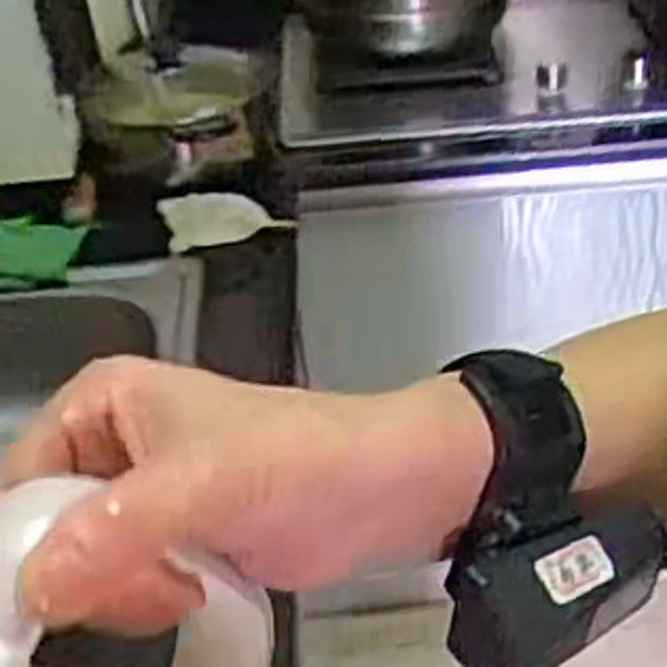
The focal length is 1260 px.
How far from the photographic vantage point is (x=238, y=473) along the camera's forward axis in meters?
0.30

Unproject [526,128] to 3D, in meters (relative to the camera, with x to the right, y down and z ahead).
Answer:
(0.224, -0.237, 1.476)

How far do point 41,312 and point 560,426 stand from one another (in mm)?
918

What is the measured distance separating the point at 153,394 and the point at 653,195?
122.1 cm

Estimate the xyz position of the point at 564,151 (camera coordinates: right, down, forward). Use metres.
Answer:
(0.268, -0.210, 1.468)

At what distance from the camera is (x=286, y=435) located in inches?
12.37

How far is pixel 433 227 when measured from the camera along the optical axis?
144.9 centimetres

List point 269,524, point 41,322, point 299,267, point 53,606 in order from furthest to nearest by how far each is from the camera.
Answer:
1. point 299,267
2. point 41,322
3. point 269,524
4. point 53,606

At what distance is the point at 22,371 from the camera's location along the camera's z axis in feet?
4.04

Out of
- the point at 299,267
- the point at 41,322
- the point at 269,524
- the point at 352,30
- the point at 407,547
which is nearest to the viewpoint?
the point at 269,524

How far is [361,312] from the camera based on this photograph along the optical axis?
56.97 inches

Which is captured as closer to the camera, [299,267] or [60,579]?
[60,579]

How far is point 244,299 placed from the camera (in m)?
1.34

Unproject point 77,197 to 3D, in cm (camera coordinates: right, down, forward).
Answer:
(-25.7, -13.5, 131.6)

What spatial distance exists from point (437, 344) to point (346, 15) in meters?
0.39

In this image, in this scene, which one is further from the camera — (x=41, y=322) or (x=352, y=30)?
(x=352, y=30)

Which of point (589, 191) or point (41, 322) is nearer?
point (41, 322)

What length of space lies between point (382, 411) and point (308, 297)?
106.7 cm

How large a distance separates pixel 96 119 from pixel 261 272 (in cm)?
23.6

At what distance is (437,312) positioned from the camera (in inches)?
58.44

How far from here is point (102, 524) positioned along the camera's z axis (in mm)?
277

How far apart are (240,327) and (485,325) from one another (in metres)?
0.31

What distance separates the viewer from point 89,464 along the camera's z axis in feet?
1.03
